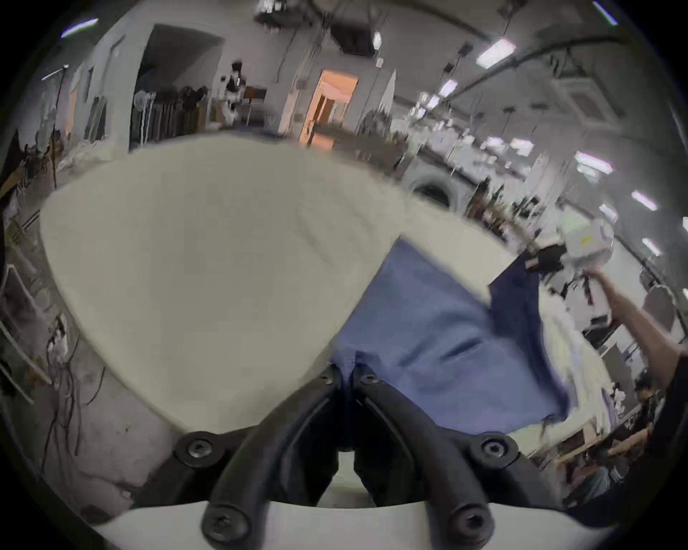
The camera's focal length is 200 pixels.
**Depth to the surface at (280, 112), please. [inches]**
171.4 inches

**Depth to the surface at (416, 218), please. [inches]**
25.9 inches

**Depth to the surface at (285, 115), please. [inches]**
177.9 inches

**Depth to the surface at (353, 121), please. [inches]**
194.7 inches

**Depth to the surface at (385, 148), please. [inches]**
55.4 inches

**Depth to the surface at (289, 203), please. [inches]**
15.6 inches

